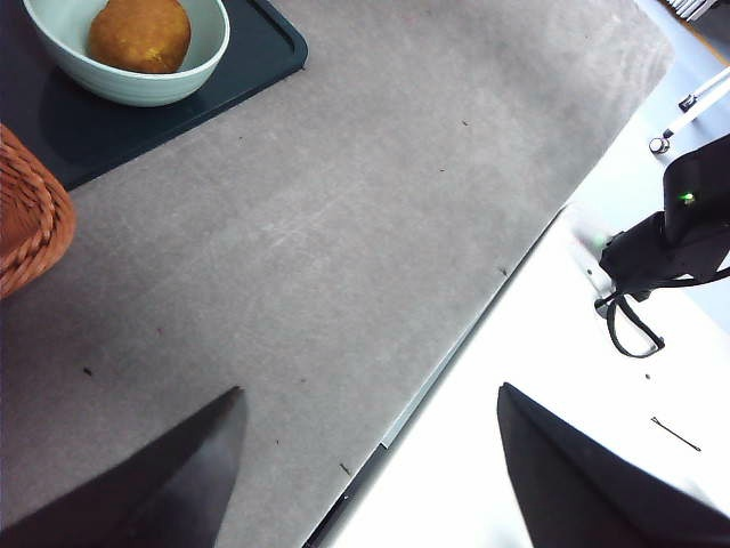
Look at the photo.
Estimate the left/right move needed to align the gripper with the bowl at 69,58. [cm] About 17.9cm left, I think.
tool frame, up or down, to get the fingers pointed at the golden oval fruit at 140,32 Shift up.
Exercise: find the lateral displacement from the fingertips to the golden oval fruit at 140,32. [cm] 15.1cm left, roughly.
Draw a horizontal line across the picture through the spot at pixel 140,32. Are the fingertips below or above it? In the picture, the fingertips are below the spot at pixel 140,32.
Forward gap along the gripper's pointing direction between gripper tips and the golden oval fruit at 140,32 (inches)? That'd be 10.4in.
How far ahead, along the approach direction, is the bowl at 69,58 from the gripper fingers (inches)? 8.8in more.
